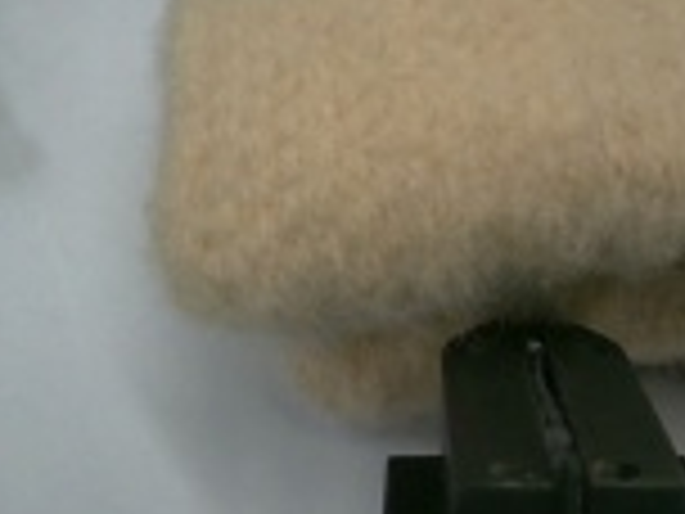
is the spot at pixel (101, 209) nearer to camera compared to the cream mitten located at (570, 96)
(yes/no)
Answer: No
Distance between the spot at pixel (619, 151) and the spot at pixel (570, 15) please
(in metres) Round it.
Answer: Approx. 0.02 m
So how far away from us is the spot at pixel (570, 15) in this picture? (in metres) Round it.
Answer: Approx. 0.10 m
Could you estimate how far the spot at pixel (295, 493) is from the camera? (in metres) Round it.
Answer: Approx. 0.12 m
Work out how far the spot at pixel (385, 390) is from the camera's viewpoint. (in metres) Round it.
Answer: Approx. 0.11 m
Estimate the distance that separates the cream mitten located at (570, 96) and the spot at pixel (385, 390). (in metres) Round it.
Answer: Approx. 0.04 m
